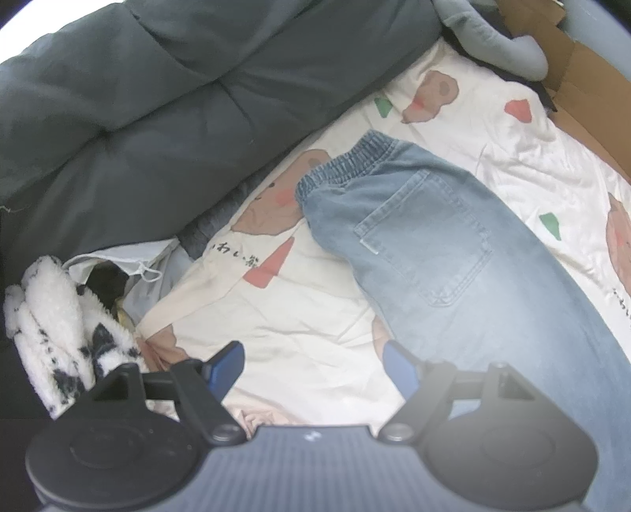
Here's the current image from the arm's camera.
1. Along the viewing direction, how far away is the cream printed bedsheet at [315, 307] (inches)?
Around 14.7 inches.
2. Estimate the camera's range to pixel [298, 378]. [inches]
Around 13.6 inches.
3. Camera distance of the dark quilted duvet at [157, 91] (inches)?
Around 11.1 inches.
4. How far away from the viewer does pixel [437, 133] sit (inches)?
Around 16.3 inches.
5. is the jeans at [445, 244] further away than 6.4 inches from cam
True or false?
True.
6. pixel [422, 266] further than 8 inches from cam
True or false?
True.
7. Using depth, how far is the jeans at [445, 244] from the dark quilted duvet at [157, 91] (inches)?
Around 16.8 inches.
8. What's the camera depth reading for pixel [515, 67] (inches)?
Around 14.7 inches.
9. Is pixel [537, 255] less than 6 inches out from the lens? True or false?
False.
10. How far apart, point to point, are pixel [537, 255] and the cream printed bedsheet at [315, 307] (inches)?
Around 12.5 inches.
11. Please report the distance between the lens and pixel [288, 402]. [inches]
Around 13.3 inches.
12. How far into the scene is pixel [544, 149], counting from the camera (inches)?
Around 15.4 inches.
